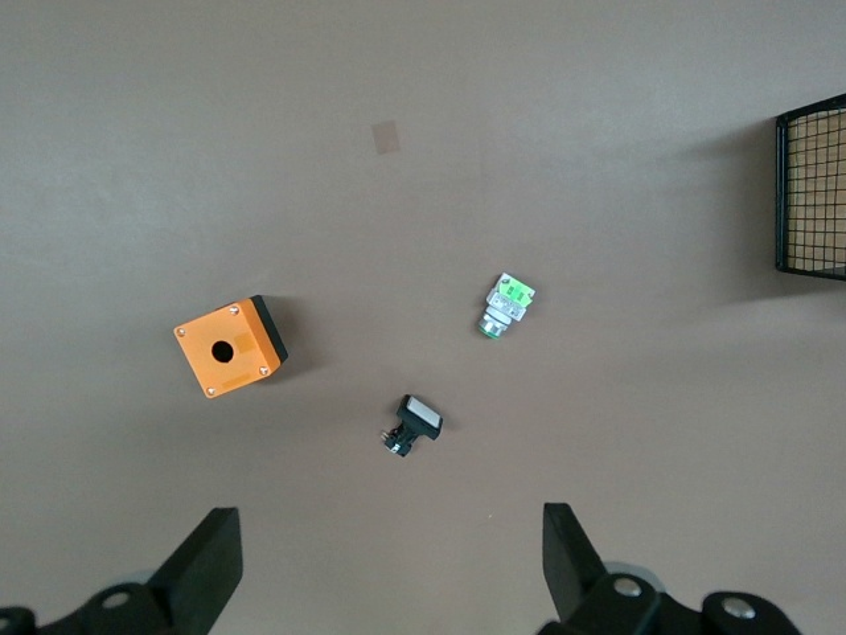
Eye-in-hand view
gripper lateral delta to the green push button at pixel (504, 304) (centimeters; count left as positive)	-8.7
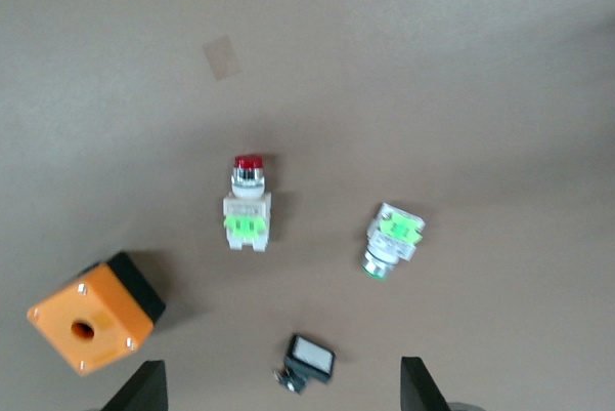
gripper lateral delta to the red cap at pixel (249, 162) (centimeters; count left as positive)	+4.1
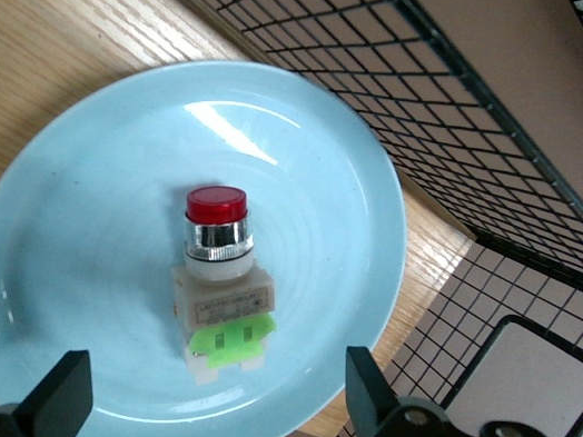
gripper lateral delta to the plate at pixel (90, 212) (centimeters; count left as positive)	+5.1
